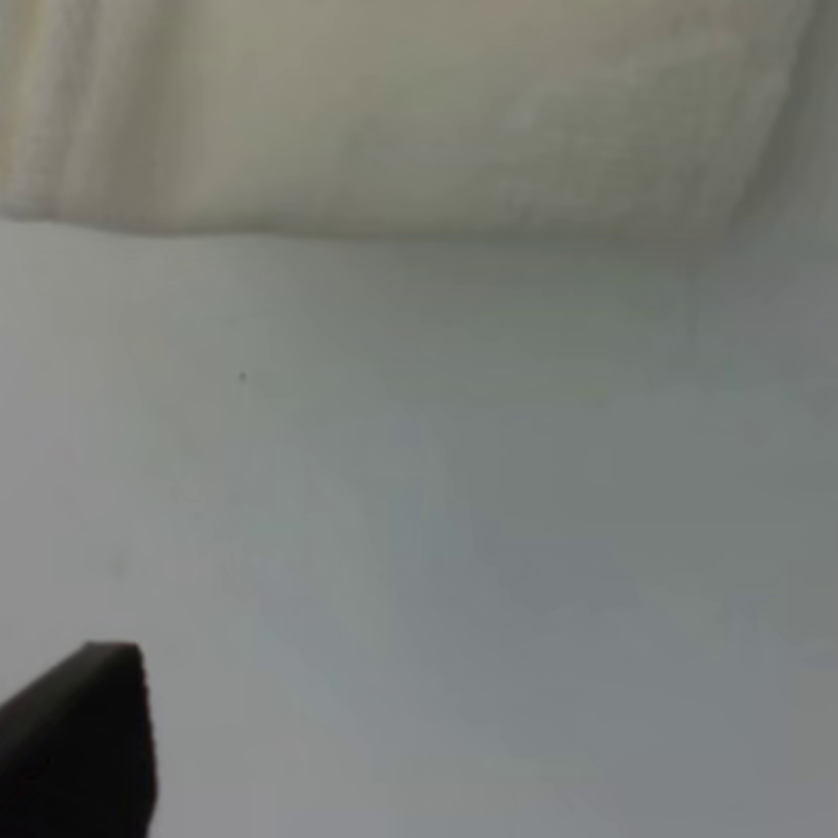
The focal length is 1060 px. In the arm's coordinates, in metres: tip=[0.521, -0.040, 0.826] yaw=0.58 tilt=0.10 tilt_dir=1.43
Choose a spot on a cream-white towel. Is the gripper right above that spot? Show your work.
Cream-white towel: at (379, 114)
Spot straight below the gripper: (473, 437)
Gap right in the picture ~ -0.015 m
Gap up in the picture ~ 0.060 m
Picture right, in the arm's axes = (cos(yaw), sin(yaw)) = (cos(0.58), sin(0.58)) = (0.836, 0.548)
Picture up, in the arm's axes = (-sin(yaw), cos(yaw)) = (-0.548, 0.836)
Move = gap right * picture right + gap up * picture up = -0.015 * (0.836, 0.548) + 0.060 * (-0.548, 0.836) = (-0.045, 0.042) m
Target = tip + move = (0.521, -0.040) + (-0.045, 0.042) = (0.476, 0.002) m
Distance to move = sqrt((-0.045)**2 + 0.042**2) = 0.062 m
Lined up (within 0.02 m)? 0.062 >= 0.02, so no
